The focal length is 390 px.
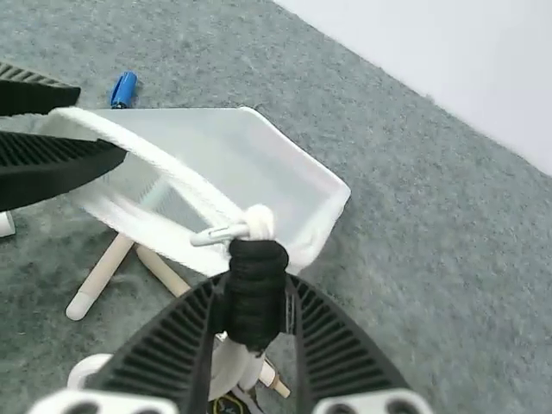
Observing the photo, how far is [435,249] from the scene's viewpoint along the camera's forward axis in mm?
351

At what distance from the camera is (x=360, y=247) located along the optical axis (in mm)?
333

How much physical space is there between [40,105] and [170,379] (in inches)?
6.54

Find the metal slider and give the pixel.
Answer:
(216,234)

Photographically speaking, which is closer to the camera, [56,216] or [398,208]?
[56,216]

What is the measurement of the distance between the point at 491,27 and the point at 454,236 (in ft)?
0.754

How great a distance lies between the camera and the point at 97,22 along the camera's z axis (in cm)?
39.9

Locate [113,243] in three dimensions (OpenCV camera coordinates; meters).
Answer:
(-0.117, 0.025, 0.269)

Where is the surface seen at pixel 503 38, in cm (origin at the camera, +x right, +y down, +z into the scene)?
(23.2, -17.9, 41.2)

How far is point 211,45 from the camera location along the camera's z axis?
423 millimetres

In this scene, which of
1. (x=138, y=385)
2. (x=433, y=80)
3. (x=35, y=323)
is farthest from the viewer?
(x=433, y=80)

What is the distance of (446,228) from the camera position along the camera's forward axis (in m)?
0.367

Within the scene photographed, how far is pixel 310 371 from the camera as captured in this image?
0.088 m

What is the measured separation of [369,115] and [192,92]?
0.187m

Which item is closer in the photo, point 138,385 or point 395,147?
point 138,385

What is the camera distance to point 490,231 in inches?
14.89

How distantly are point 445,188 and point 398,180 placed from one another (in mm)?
51

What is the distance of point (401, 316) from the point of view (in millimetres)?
310
